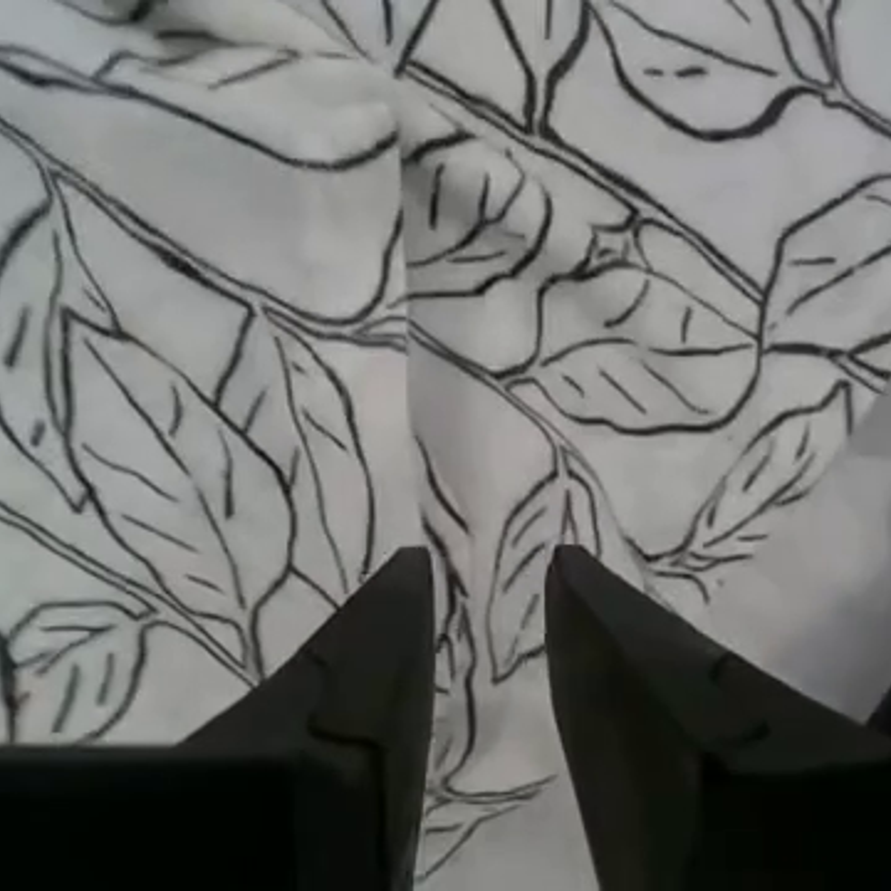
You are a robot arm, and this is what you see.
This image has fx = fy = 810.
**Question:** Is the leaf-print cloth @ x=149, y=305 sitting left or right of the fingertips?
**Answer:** left

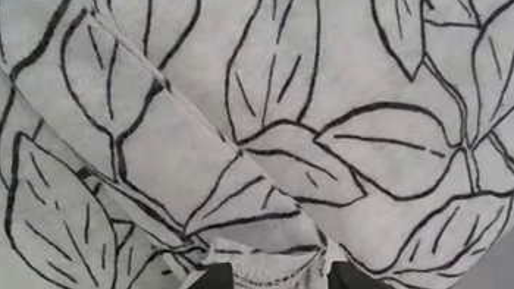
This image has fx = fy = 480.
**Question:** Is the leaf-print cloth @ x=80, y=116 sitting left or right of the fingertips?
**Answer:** left

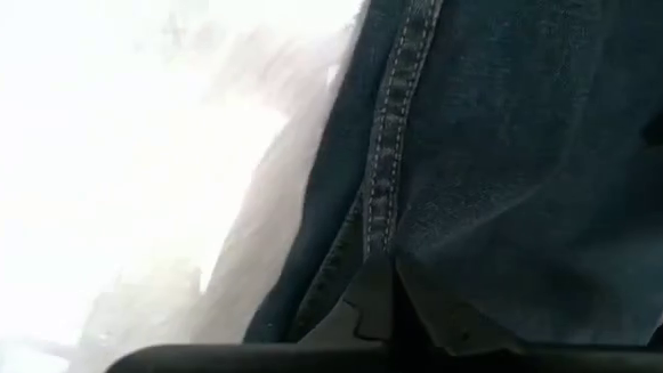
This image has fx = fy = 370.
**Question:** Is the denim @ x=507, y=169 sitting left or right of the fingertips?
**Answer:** right

